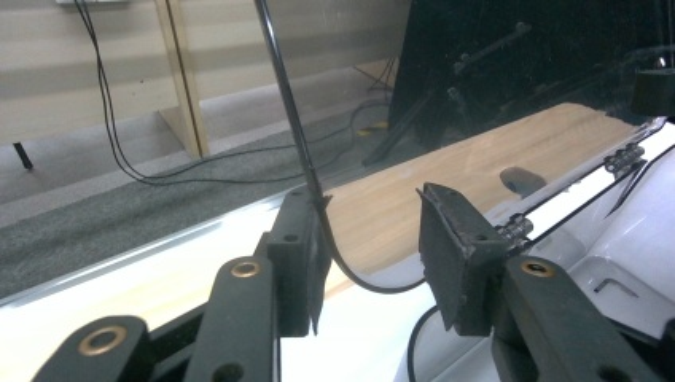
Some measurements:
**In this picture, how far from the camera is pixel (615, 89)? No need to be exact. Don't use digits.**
eight inches

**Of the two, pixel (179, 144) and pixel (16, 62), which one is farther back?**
pixel (179, 144)

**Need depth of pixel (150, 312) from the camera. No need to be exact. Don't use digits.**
eight inches

